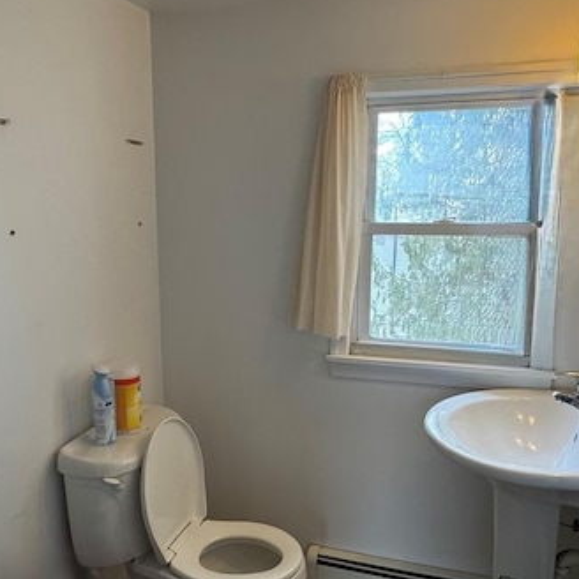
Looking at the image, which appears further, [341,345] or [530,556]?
[341,345]

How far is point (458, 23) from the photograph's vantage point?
1928mm

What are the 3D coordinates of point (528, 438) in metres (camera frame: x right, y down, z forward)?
(0.72, 0.46, 1.83)

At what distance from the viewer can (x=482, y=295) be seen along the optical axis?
81.1 inches

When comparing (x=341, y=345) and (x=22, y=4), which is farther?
(x=341, y=345)

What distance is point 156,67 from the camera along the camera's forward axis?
7.33 ft

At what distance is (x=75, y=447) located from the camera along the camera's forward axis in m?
1.81

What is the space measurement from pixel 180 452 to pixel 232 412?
0.37m

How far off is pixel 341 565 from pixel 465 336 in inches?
37.6

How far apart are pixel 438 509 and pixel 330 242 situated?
1007 millimetres

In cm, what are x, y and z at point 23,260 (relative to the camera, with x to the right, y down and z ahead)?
(-73, -8, 165)

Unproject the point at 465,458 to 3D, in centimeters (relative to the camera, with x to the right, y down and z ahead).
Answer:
(44, 43, 151)

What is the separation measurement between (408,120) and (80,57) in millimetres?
1064

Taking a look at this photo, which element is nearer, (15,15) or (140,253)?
(15,15)

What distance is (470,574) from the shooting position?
2.08 meters

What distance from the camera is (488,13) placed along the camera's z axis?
1901 mm

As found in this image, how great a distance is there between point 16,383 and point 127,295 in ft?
1.92

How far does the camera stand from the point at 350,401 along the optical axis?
7.09 ft

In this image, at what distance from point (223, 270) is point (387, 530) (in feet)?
3.71

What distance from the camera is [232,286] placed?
226 centimetres

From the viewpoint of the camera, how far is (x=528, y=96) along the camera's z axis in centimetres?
192
